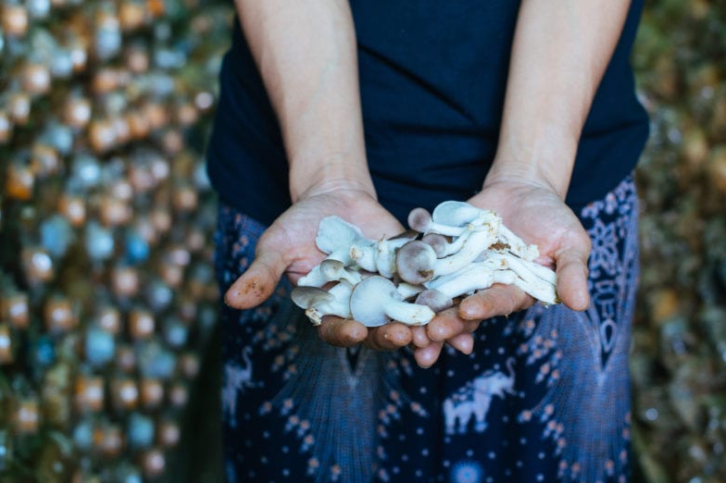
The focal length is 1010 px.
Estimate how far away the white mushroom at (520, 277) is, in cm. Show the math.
Opposite edges: (472, 263), (557, 299)
Actual size ≈ 8.3 cm
Size in pixels = √((557 − 472)² + (299 − 263)²) = 92 px
Depth = focal length × actual size ÷ size in pixels = 1010 × 8.3 ÷ 92 = 91.1 cm
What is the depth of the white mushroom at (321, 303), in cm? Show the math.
Opposite edges: (290, 297), (352, 290)
Actual size ≈ 5.5 cm
Size in pixels = √((352 − 290)² + (297 − 290)²) = 62 px
Depth = focal length × actual size ÷ size in pixels = 1010 × 5.5 ÷ 62 = 89.6 cm
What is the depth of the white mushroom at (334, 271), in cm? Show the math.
Opposite edges: (297, 280), (363, 276)
Actual size ≈ 6.0 cm
Size in pixels = √((363 − 297)² + (280 − 276)²) = 66 px
Depth = focal length × actual size ÷ size in pixels = 1010 × 6.0 ÷ 66 = 91.8 cm
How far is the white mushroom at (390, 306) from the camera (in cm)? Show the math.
Opposite edges: (362, 279), (427, 324)
Actual size ≈ 6.9 cm
Size in pixels = √((427 − 362)² + (324 − 279)²) = 79 px
Depth = focal length × actual size ÷ size in pixels = 1010 × 6.9 ÷ 79 = 88.2 cm
